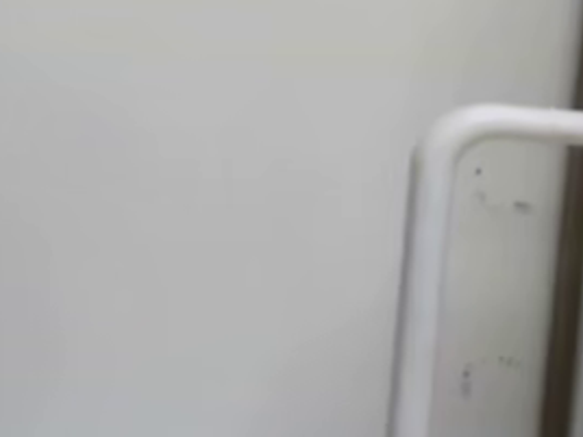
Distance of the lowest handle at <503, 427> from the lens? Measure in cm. The camera is 27.1 cm from the lowest handle at <503, 427>.
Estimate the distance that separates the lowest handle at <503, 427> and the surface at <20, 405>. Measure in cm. Looks like 9.9 cm.
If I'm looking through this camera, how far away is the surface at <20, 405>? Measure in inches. Around 10.8 in.
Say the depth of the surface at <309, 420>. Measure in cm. It's about 27.3 cm away.
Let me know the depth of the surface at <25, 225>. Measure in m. Roughly 0.269 m from the viewpoint.
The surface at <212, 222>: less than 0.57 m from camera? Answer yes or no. yes
